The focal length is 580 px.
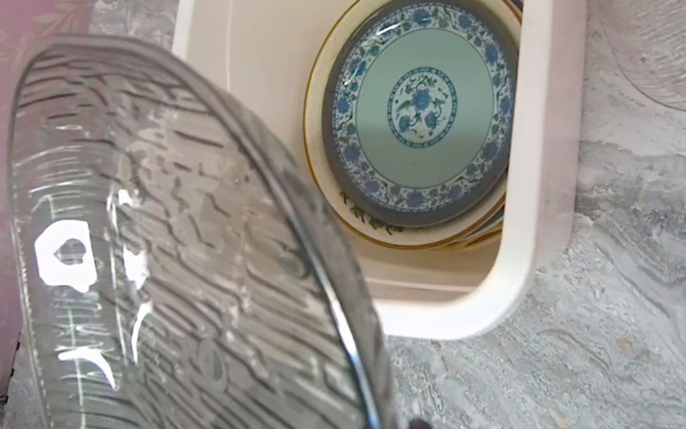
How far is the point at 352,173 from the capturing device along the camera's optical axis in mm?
420

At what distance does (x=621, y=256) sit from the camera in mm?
374

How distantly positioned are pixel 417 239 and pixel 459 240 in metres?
0.029

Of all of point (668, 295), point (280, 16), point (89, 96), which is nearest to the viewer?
point (89, 96)

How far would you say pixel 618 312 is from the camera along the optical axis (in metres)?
0.375

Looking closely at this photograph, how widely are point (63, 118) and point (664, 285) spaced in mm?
348

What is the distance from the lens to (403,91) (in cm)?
40.7

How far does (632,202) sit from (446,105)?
136 millimetres

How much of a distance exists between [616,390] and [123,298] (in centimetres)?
32.2

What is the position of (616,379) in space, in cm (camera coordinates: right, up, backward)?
(17.5, -9.6, -37.5)

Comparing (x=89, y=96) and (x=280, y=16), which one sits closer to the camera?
(x=89, y=96)

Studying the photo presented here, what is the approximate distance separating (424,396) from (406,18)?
25.9cm

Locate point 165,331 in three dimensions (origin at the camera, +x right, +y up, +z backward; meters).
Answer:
(-0.046, -0.027, -0.163)

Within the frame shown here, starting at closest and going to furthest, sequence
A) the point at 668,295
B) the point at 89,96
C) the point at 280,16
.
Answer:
the point at 89,96
the point at 668,295
the point at 280,16

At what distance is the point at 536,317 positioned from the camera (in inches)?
15.92

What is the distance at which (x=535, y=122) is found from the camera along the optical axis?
9.15 inches

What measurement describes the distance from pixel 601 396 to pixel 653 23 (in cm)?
23.2

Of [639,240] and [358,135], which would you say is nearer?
[639,240]

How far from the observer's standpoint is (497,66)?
36.3 cm

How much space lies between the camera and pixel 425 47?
0.396 m

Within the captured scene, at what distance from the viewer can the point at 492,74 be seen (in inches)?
14.44

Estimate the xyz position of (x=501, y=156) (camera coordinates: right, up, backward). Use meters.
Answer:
(0.101, 0.035, -0.357)
